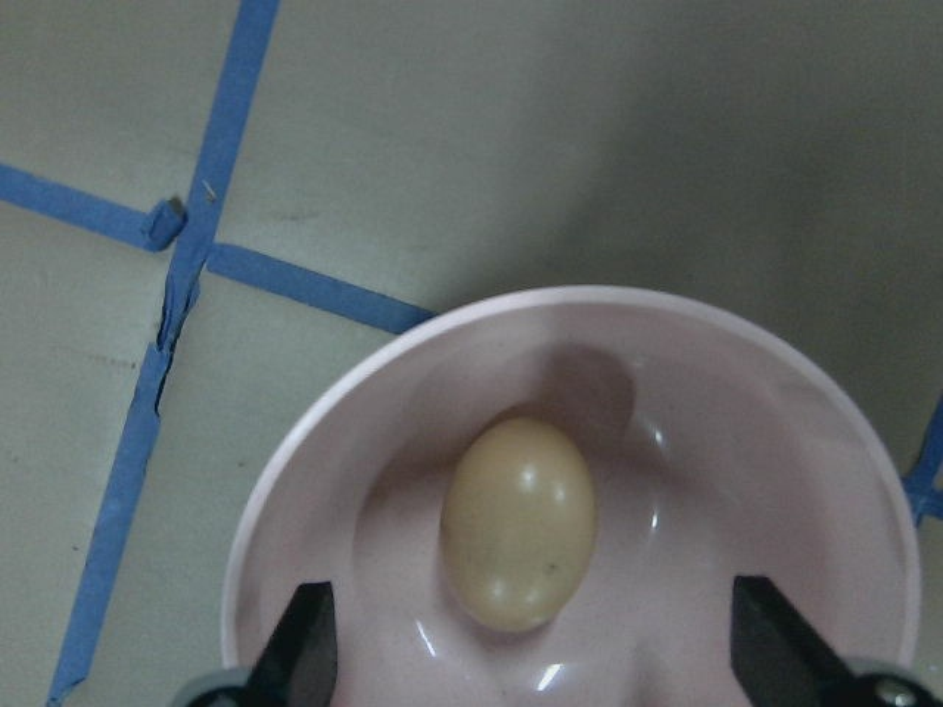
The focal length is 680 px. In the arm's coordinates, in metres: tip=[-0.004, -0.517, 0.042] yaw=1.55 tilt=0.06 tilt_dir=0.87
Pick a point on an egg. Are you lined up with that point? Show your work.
Egg: at (519, 522)
Spot straight below the gripper: (522, 578)
Error right in the image ≈ 0.000 m
Error up in the image ≈ 0.015 m
Image right, in the arm's axes = (cos(yaw), sin(yaw)) = (cos(1.55), sin(1.55)) = (0.021, 1.000)
Image up, in the arm's axes = (-sin(yaw), cos(yaw)) = (-1.000, 0.021)
Move = error right × image right + error up × image up = 0.000 × (0.021, 1.000) + 0.015 × (-1.000, 0.021) = (-0.015, 0.000) m
Target = tip + move = (-0.004, -0.517) + (-0.015, 0.000) = (-0.019, -0.517) m
Length of the move = √((-0.015)² + 0.000²) = 0.015 m
Lined up (within 0.02 m)? 0.015 < 0.02, so yes
